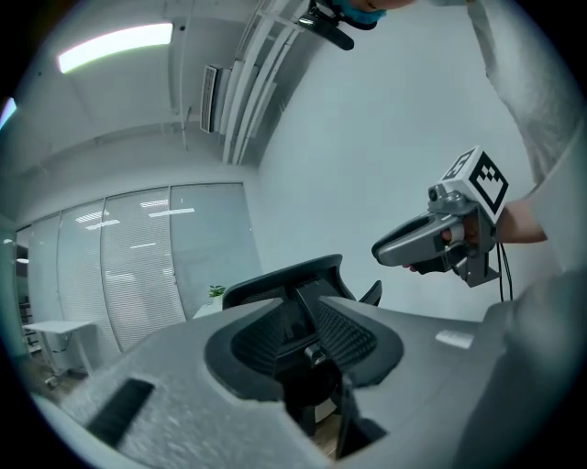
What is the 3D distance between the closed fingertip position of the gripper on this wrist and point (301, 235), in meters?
1.38

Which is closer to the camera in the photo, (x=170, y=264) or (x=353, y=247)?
(x=353, y=247)

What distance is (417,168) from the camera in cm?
49.3

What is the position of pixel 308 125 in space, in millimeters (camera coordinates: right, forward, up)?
(117, 1142, 1053)

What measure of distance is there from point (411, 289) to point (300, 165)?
1.40 meters

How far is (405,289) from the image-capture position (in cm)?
63.0

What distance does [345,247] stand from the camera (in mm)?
992

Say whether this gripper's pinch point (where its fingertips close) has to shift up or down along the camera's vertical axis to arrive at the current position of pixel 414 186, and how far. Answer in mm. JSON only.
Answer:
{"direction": "up", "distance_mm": 280}

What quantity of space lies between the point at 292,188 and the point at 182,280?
1838 millimetres

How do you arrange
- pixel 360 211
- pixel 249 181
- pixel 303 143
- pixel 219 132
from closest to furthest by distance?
pixel 360 211 → pixel 303 143 → pixel 219 132 → pixel 249 181

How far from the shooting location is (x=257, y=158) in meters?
2.69

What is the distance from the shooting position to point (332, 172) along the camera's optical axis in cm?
100.3

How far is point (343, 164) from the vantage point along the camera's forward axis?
90.2cm

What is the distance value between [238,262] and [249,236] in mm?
443

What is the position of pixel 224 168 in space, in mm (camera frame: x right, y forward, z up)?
(-1334, 2253, 1206)

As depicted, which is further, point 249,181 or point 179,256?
point 249,181

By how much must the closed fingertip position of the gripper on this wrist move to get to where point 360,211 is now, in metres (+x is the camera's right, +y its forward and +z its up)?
(0.408, 0.733, 0.196)

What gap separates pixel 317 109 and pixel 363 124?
1.919 ft

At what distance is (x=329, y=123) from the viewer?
92.5 centimetres

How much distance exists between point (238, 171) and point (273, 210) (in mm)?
1171

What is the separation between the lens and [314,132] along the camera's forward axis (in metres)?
1.10

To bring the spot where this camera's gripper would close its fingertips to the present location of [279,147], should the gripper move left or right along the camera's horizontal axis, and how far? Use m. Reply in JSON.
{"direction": "left", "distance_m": 0.244}

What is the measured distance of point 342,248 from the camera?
39.99 inches

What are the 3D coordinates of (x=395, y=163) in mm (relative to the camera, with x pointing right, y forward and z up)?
(517, 588, 365)

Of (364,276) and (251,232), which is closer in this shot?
(364,276)

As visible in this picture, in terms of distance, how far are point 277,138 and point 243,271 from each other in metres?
1.99

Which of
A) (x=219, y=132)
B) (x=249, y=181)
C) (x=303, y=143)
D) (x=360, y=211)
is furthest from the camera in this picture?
(x=249, y=181)
